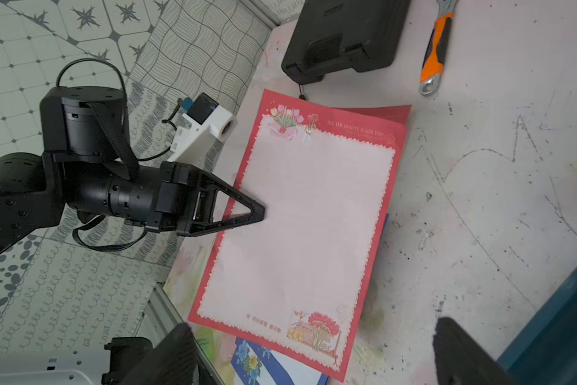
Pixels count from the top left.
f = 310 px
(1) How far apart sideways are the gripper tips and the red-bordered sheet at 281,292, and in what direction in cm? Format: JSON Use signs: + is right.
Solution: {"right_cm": -3.1}
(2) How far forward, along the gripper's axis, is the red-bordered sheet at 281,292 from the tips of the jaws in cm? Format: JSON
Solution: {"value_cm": 16.6}
